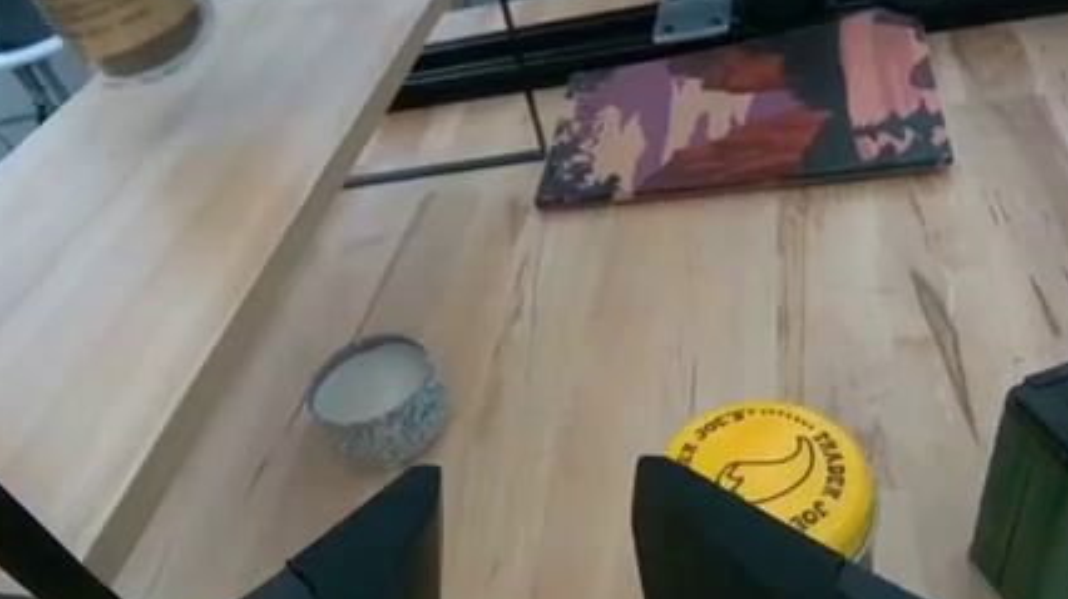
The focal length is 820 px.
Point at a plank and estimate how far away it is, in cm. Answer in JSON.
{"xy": [53, 322], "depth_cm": 25.2}
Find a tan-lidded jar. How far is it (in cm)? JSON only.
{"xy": [121, 1], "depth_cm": 27.6}
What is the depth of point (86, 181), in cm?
32.7
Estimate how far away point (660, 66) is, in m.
0.543
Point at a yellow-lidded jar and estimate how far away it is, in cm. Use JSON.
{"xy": [773, 452], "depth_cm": 18.8}
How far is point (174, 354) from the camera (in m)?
0.220
